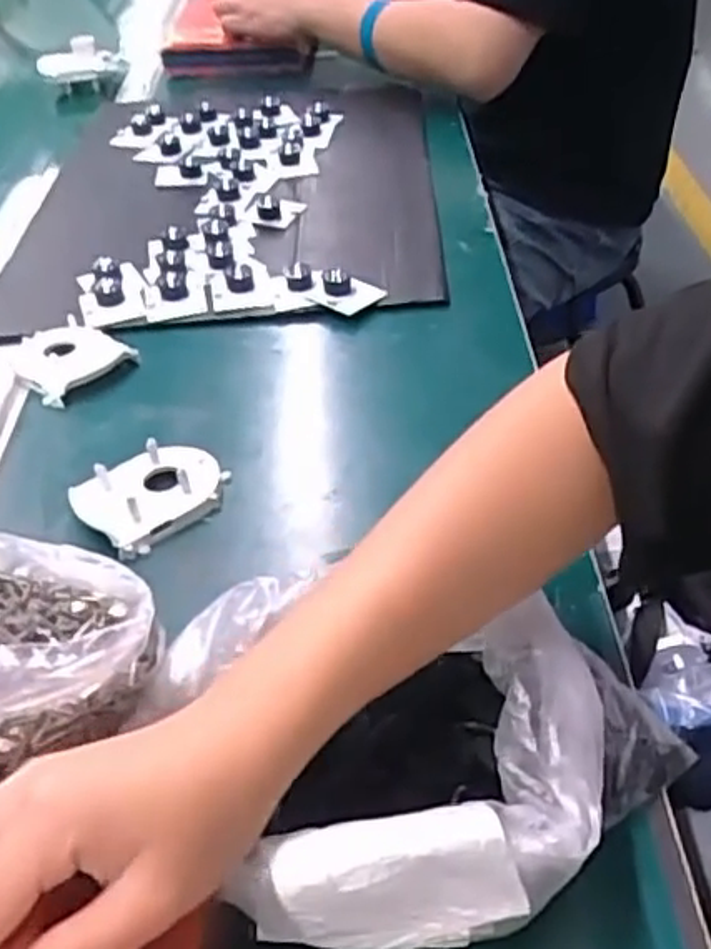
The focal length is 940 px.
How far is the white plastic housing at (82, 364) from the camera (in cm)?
66.4
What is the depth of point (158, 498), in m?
0.54
